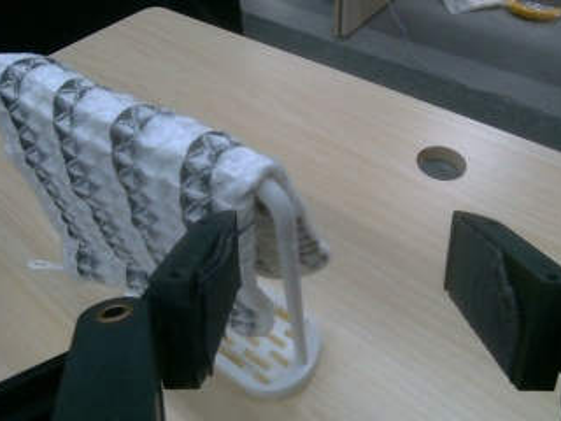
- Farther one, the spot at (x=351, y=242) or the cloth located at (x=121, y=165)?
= spot at (x=351, y=242)
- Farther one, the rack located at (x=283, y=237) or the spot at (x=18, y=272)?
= spot at (x=18, y=272)
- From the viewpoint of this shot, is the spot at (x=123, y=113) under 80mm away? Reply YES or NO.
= NO
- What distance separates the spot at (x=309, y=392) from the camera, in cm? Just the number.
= 26.1
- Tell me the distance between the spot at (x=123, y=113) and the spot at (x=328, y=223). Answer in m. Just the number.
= 0.233
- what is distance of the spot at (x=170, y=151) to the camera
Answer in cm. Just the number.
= 12.8
